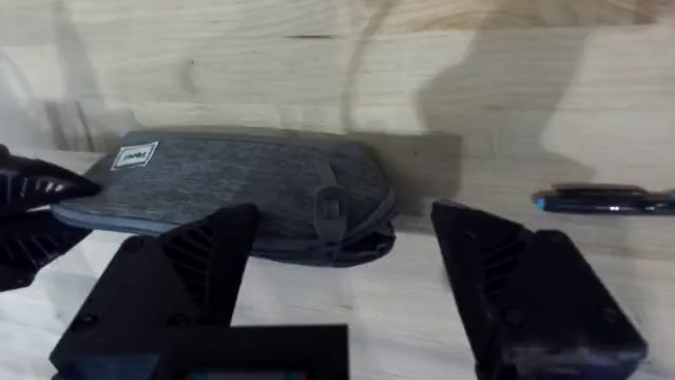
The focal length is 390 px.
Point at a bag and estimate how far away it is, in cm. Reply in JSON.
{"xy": [233, 190], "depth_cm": 23.1}
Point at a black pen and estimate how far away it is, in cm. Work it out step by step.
Position in the image: (605, 198)
Endpoints: (603, 183), (603, 213)
Apparent size = 213 − 183 = 30 px
Actual size ≈ 1.8 cm
Distance = focal length × actual size / apparent size = 390 × 1.8 / 30 = 23.4 cm
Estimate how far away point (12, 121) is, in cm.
35.6
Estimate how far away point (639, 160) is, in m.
0.223
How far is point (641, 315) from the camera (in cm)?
25.3
